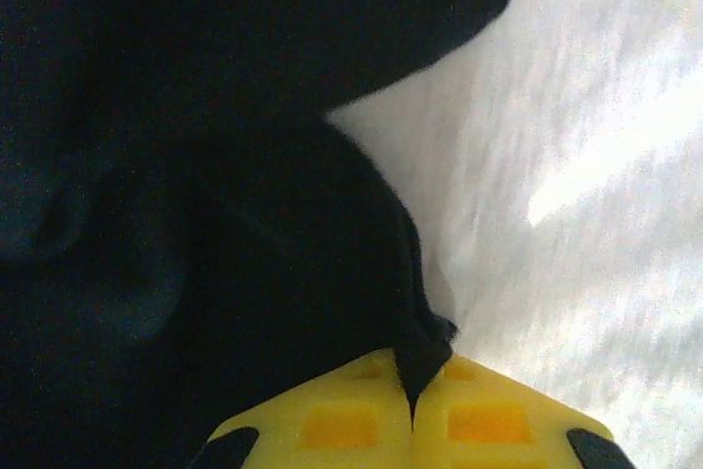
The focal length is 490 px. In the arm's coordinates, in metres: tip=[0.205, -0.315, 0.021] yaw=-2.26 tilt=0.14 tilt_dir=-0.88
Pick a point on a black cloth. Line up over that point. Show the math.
Black cloth: pixel (206, 251)
Going straight down, the gripper lands at: (411, 366)
Error right in the image ≈ -0.036 m
Error up in the image ≈ 0.026 m
Image right, in the arm's axes = (cos(yaw), sin(yaw)) = (cos(-2.26), sin(-2.26)) = (-0.636, -0.772)
Image up, in the arm's axes = (-sin(yaw), cos(yaw)) = (0.772, -0.636)
Move = error right · image right + error up · image up = -0.036 · (-0.636, -0.772) + 0.026 · (0.772, -0.636) = (0.043, 0.011) m
Goal = tip + move = (0.205, -0.315) + (0.043, 0.011) = (0.248, -0.304) m
Distance to move = √(0.043² + 0.011²) = 0.044 m
Already lined up (within 0.02 m)? 0.044 ≥ 0.02, so no
